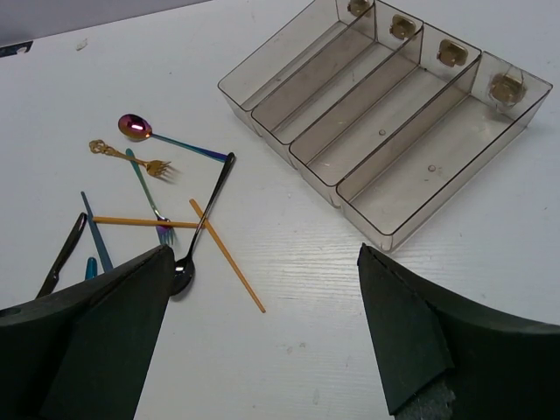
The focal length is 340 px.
For this image, determine the depth of the tray at (411, 187). [m]
Answer: 0.398 m
distance from the black spoon at (183, 276) to the blue-green fork at (144, 187)? [m]
Answer: 0.166 m
Of the black spoon at (183, 276) and the spot at (113, 97), which sits deeper in the scene?
Answer: the spot at (113, 97)
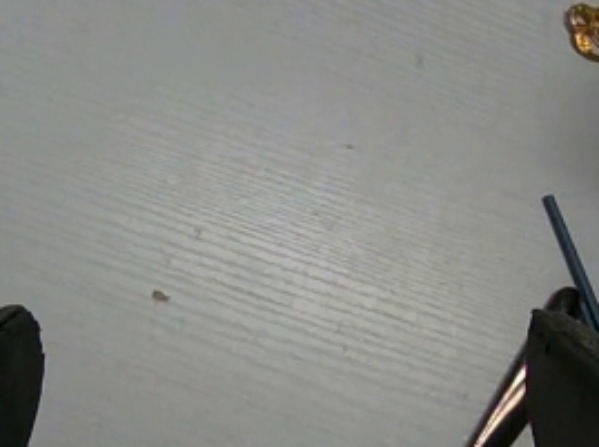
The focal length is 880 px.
For this image, determine the depth of the spot at (535, 21). [m]
Answer: 0.402 m
distance from the spot at (277, 72) to the spot at (217, 27)? [m]
Answer: 0.032 m
